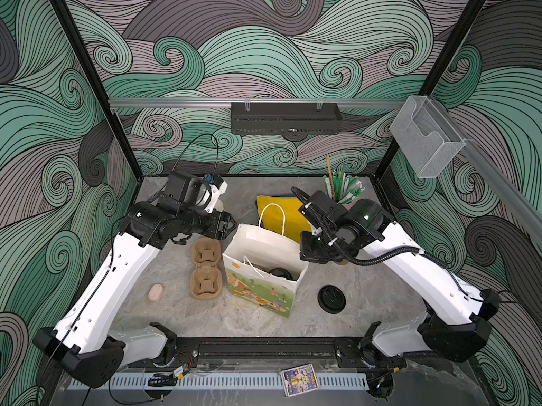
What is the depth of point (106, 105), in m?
0.96
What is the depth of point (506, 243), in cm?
66.2
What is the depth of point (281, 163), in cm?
123.5
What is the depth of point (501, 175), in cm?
66.2
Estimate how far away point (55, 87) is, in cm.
73.8
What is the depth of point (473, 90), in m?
0.76
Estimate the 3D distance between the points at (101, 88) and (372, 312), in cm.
122.9
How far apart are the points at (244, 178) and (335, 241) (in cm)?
81.2
